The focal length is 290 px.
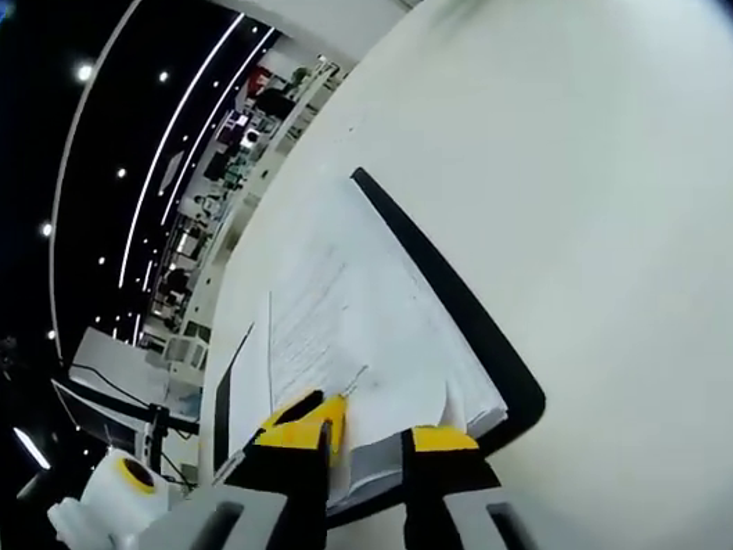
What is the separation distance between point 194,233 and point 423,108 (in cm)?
612.1

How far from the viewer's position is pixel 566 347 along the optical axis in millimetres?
92

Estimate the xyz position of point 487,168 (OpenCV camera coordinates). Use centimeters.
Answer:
(7.6, -6.9, 16.6)

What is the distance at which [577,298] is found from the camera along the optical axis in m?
0.096

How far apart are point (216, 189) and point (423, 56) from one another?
240.62 inches

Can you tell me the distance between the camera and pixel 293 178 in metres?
0.677

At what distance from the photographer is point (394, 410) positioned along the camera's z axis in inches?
5.20

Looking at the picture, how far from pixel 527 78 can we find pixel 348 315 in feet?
0.761

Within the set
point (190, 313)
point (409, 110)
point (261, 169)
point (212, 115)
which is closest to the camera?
point (409, 110)

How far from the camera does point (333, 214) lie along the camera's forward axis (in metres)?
0.321

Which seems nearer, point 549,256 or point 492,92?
point 549,256

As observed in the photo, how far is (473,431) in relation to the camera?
0.101 meters

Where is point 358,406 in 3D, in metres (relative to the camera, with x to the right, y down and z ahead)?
(-0.005, 0.075, 0.155)

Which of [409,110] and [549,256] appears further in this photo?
[409,110]

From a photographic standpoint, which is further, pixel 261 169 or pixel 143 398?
pixel 143 398

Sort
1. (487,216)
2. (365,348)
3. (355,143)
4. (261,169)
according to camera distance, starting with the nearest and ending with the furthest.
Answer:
1. (487,216)
2. (365,348)
3. (355,143)
4. (261,169)

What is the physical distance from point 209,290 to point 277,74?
5.156 meters

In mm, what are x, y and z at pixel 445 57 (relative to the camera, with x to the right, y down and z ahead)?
(103, -285, 294)

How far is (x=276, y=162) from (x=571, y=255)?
2.354m

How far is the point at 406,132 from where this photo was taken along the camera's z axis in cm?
28.1

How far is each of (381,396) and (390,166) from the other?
0.215 meters

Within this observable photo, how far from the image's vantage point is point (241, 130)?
417.4 centimetres

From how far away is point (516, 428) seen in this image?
9.2cm
